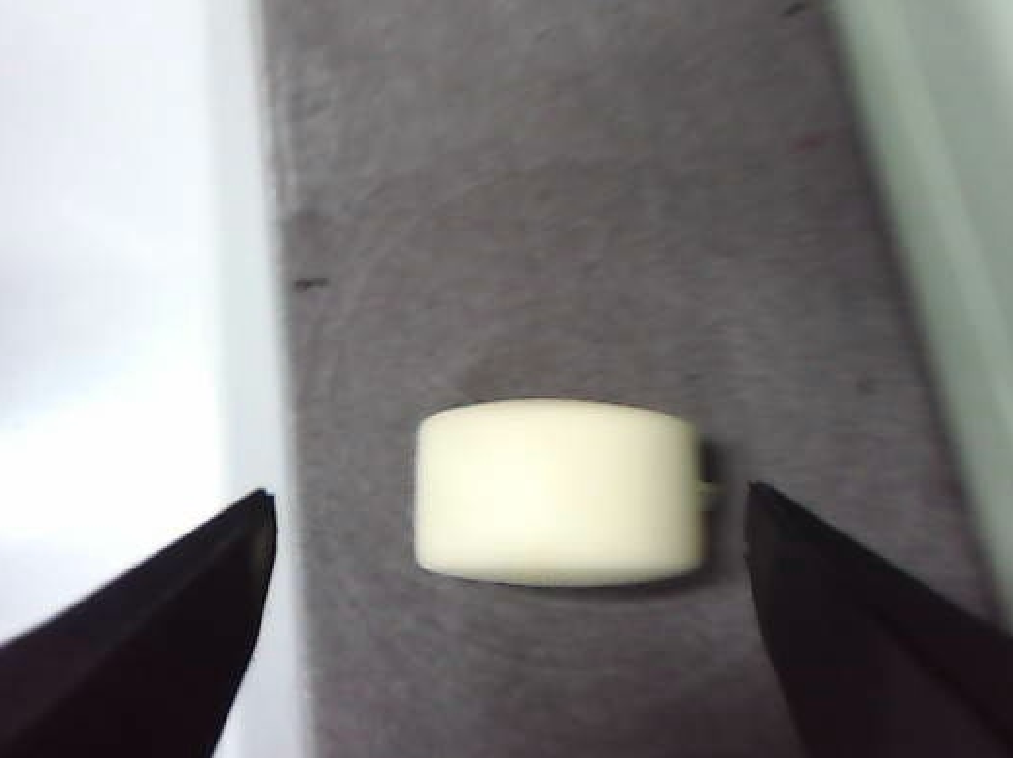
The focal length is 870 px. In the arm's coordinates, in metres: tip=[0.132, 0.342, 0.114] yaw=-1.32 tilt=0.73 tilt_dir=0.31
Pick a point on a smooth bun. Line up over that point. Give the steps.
Smooth bun: at (557, 488)
Spot straight below the gripper: (524, 547)
Offset right in the image ≈ 0.006 m
Offset up in the image ≈ 0.012 m
Image right, in the arm's axes = (cos(yaw), sin(yaw)) = (cos(-1.32), sin(-1.32)) = (0.248, -0.969)
Image up, in the arm's axes = (-sin(yaw), cos(yaw)) = (0.969, 0.248)
Move = offset right · image right + offset up · image up = 0.006 · (0.248, -0.969) + 0.012 · (0.969, 0.248) = (0.013, -0.003) m
Goal = tip + move = (0.132, 0.342) + (0.013, -0.003) = (0.145, 0.339) m
Length of the move = √(0.013² + (-0.003)²) = 0.013 m
Lined up before the move (within 0.02 m)? 0.013 < 0.02, so yes
